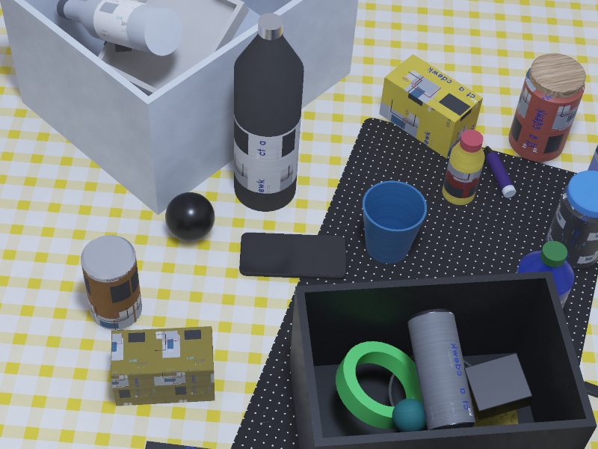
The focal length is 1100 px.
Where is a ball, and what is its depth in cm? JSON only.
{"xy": [190, 216], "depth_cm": 144.1}
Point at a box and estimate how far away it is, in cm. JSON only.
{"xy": [429, 105], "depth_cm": 155.7}
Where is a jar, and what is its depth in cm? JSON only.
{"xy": [547, 107], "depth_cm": 151.2}
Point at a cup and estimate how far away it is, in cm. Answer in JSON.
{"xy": [395, 214], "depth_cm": 149.2}
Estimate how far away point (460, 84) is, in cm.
158.5
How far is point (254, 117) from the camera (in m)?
1.382
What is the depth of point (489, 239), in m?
1.515
